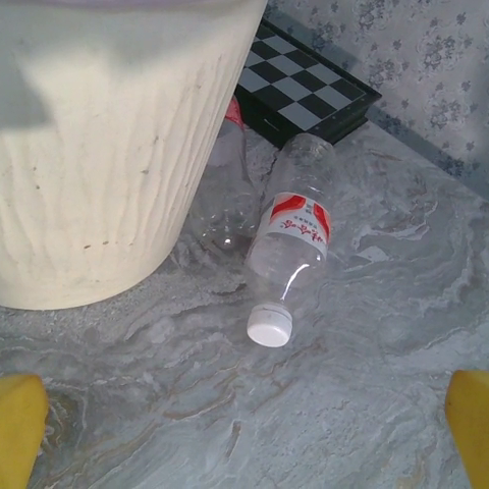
Q: How much does the wrist need to advance for the fingertips to be even with the white-capped bottle at (289, 239) in centimeters? Answer in JSON.
A: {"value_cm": 21.0}
Q: Sideways adjustment for the white-capped bottle at (289, 239) in centimeters? Answer in JSON. Count right as positive.
A: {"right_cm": 3.6}
